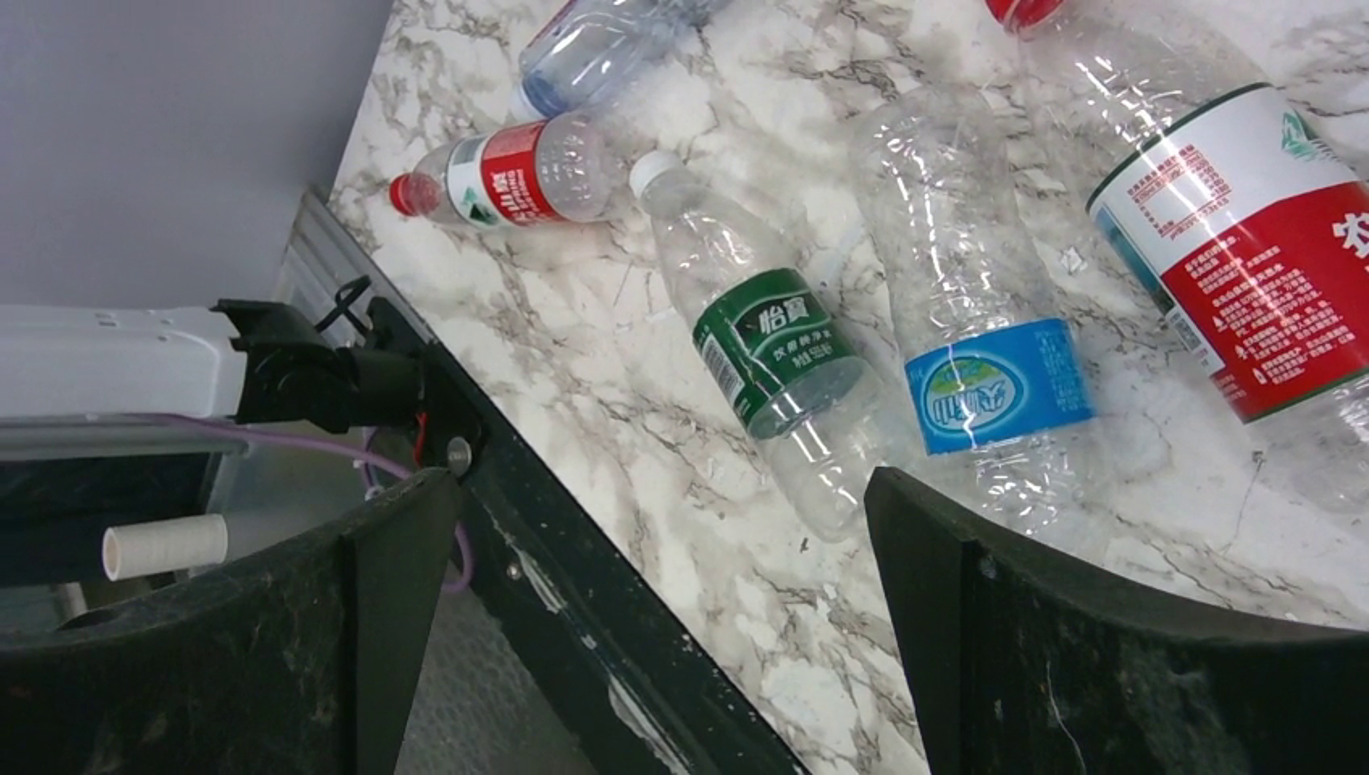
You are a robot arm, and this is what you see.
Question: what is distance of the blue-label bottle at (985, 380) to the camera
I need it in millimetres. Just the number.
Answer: 254

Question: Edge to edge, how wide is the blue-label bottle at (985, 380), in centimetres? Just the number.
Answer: 4.0

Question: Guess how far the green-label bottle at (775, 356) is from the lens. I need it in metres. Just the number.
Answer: 0.308

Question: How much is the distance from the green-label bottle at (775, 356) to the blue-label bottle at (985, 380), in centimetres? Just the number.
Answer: 8.9

